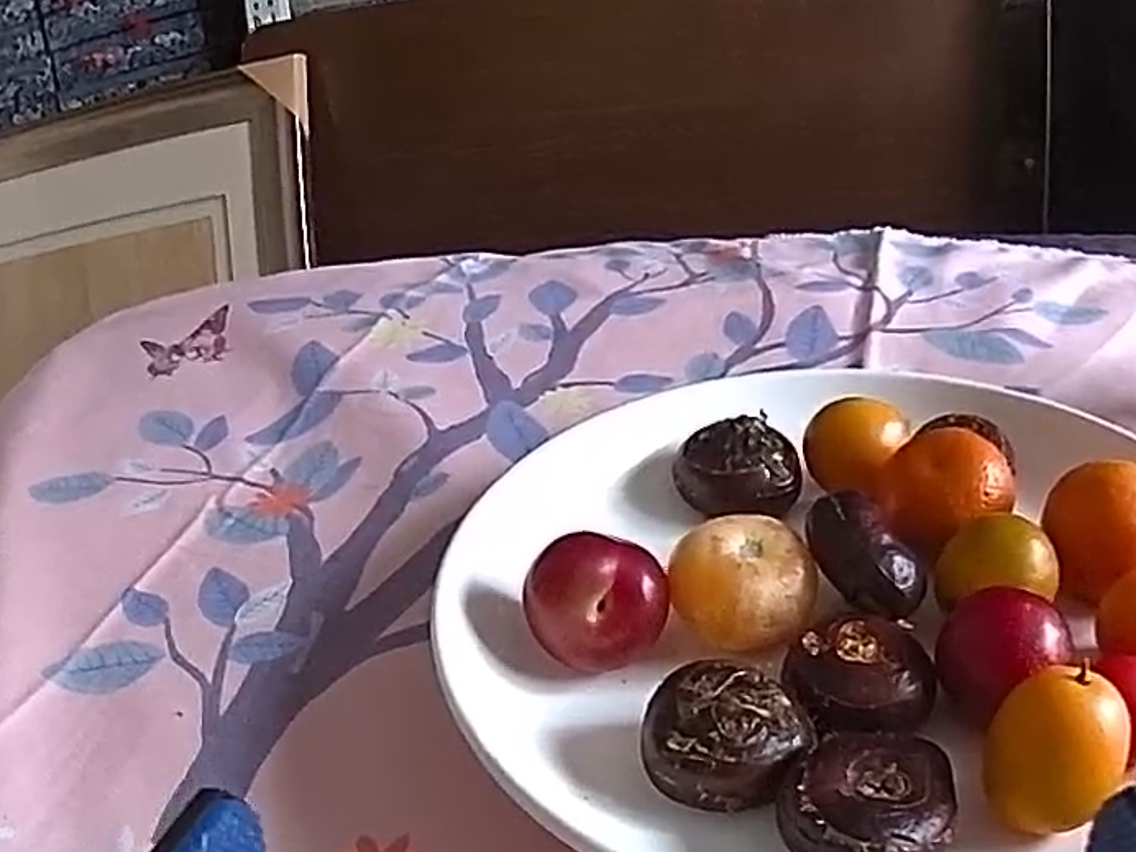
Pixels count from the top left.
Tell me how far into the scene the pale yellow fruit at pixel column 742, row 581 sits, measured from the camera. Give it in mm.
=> Approximately 280 mm.
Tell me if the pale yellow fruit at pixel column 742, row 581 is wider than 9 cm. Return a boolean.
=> False
